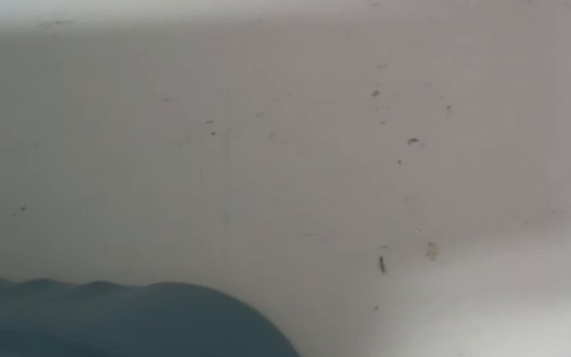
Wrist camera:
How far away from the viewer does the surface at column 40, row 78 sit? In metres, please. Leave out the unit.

0.148

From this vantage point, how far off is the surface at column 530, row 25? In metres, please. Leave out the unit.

0.118

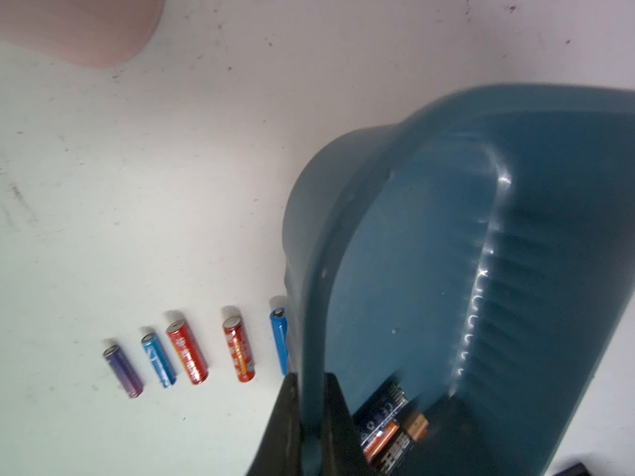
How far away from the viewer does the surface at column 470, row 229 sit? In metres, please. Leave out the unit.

0.161

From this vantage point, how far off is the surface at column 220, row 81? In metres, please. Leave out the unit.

0.148

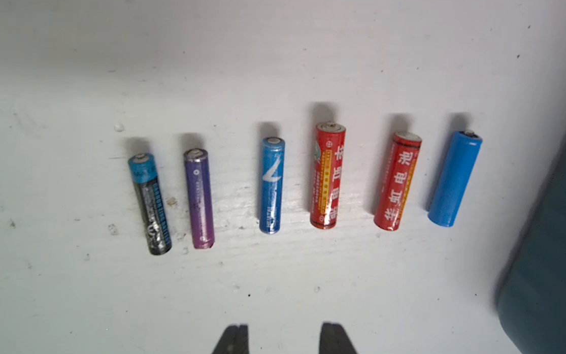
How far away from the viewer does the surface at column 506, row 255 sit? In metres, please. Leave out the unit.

0.233

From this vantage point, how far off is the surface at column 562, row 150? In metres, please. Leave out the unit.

0.204

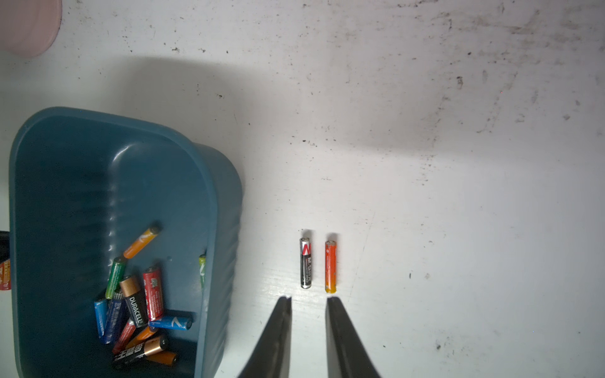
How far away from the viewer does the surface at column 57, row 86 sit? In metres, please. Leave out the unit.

0.212

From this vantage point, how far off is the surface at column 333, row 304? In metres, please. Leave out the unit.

0.087

